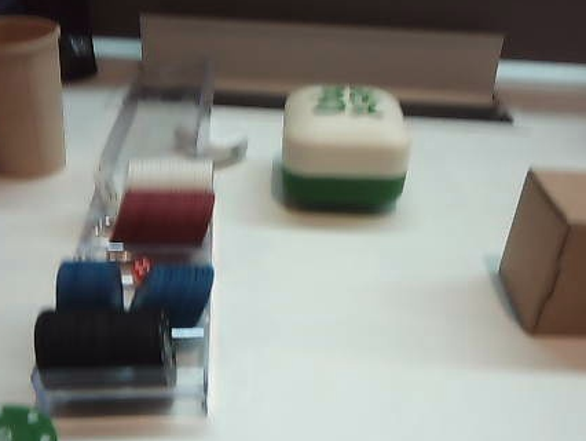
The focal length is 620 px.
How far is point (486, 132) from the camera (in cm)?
57.3
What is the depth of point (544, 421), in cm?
29.1
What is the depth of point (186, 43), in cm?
64.7
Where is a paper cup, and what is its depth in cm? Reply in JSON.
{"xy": [8, 87], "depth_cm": 41.8}
